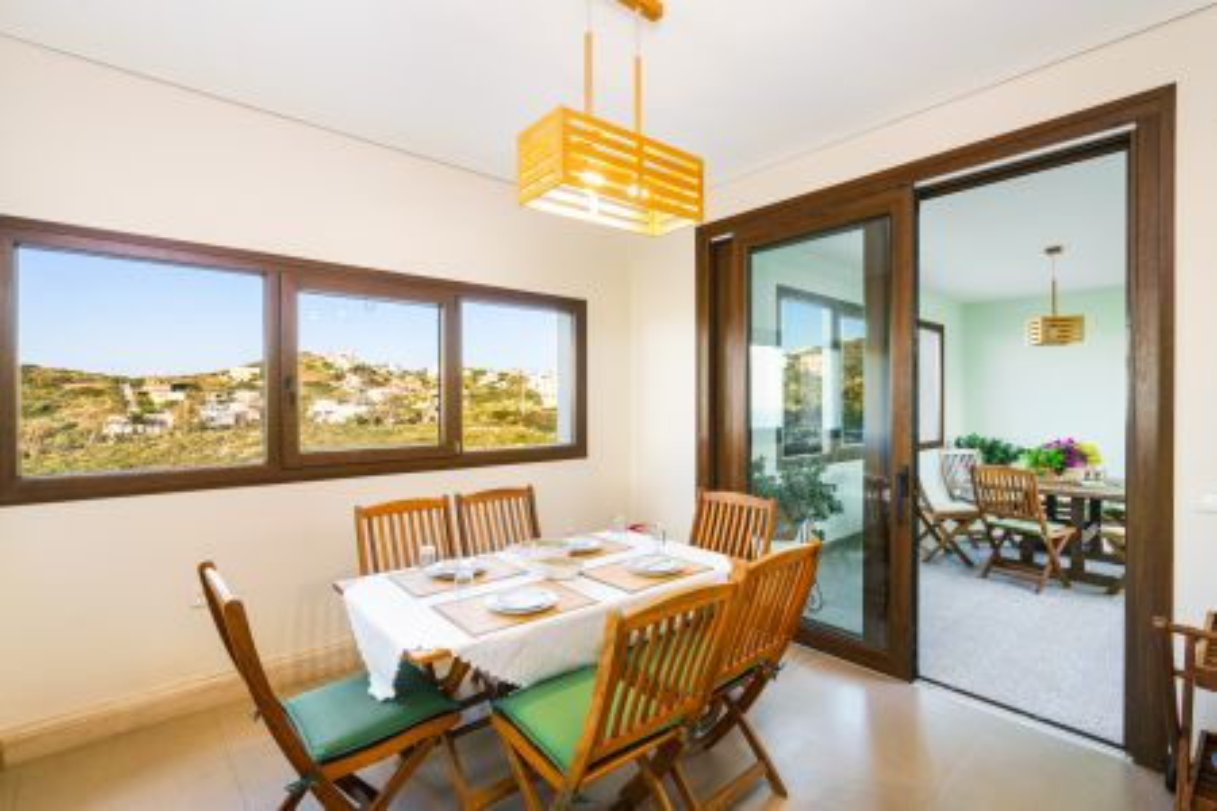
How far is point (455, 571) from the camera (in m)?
2.293
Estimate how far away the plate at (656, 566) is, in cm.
235.9
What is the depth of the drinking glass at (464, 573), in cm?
214.6
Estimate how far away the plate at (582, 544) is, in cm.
268.6
